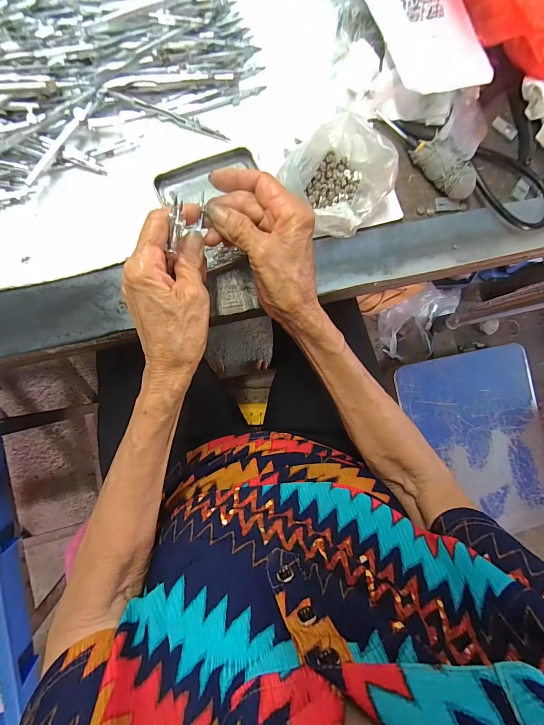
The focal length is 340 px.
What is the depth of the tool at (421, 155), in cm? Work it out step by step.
Opposite edges: (374, 117), (476, 186)
True size across the line of sight ≈ 12.2 cm
Apparent size = √((476 − 374)² + (186 − 117)²) = 123 px
Depth = focal length × true size ÷ apparent size = 340 × 12.2 ÷ 123 = 33.7 cm
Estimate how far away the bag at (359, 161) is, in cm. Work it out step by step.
Opposite edges: (332, 117), (397, 220)
True size across the line of sight ≈ 10.9 cm
Apparent size = √((397 − 332)² + (220 − 117)²) = 122 px
Depth = focal length × true size ÷ apparent size = 340 × 10.9 ÷ 122 = 30.4 cm
